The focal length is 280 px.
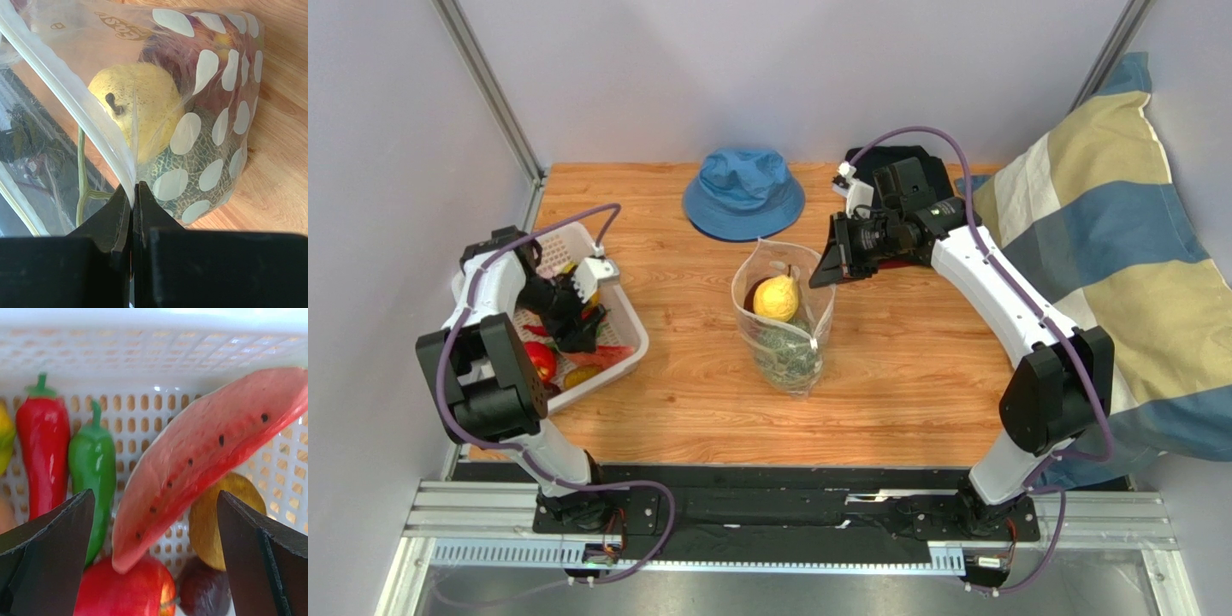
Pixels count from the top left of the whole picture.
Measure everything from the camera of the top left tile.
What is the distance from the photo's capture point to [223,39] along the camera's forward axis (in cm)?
20.8

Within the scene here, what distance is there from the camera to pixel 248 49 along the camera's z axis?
0.799 feet

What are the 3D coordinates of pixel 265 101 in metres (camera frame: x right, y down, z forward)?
(0.116, -0.055, 0.299)

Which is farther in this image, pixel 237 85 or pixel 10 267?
pixel 237 85

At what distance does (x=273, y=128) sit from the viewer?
11.82 inches

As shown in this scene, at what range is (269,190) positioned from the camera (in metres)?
0.32

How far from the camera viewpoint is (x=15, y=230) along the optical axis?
774 mm

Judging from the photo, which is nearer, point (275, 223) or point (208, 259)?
point (208, 259)

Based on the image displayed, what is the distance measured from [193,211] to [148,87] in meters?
0.11

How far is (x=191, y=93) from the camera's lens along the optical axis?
7.32 inches

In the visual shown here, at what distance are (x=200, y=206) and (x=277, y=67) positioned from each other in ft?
0.54

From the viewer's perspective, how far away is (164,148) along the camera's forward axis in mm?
178

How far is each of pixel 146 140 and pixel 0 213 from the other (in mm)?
834

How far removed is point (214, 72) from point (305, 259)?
18.1 cm

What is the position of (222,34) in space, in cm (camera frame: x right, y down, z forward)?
(5.1, -8.9, 20.9)

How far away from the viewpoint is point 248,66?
0.25 metres

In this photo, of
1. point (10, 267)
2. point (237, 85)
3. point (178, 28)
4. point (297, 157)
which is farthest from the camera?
point (297, 157)
